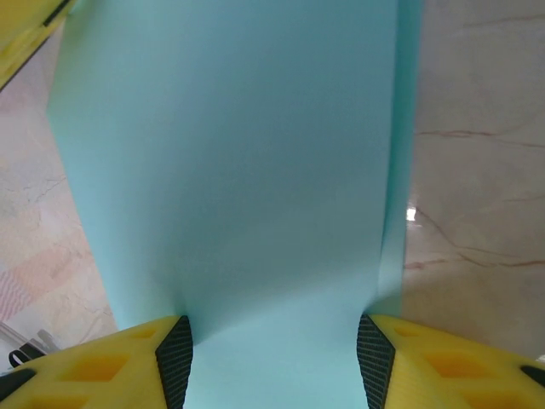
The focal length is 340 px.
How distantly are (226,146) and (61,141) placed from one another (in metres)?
0.085

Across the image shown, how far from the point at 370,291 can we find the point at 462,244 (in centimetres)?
2.7

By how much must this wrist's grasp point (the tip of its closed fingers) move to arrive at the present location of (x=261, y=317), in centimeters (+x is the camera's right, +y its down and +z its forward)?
(-0.4, 0.2, 1.7)

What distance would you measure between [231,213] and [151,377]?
1.81 inches

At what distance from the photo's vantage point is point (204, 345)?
133 millimetres

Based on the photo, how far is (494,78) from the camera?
0.051 meters

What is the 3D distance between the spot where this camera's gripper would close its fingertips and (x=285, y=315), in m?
0.012

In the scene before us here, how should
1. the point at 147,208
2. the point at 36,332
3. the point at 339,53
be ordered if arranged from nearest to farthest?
the point at 339,53 → the point at 147,208 → the point at 36,332

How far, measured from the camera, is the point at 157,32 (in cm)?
8.1

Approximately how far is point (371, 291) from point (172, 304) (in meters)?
0.084

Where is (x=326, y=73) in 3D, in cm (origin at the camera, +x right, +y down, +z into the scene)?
(1.1, -2.6, 6.5)

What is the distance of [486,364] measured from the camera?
6.3 centimetres

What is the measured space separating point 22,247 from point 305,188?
0.244m

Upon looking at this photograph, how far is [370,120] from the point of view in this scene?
6.4 cm

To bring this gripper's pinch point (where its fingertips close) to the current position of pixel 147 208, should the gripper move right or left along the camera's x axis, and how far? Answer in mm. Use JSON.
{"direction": "left", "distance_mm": 44}

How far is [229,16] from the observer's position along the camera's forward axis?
0.069 metres

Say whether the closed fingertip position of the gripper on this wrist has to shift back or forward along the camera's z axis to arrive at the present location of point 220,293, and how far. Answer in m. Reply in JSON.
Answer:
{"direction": "forward", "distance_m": 0.022}

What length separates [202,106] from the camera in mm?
85

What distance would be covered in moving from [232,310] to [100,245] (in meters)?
0.080

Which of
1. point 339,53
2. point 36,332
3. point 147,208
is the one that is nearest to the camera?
point 339,53

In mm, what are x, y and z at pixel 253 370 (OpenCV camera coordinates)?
(-6, 65, 132)

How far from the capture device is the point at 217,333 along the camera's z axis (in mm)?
126

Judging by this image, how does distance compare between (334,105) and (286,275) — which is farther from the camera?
(286,275)

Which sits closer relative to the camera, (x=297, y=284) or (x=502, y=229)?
(x=502, y=229)

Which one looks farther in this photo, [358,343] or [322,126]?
[358,343]

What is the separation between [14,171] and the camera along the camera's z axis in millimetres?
173

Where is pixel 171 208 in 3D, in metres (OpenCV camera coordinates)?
(-0.032, 0.001, 0.110)
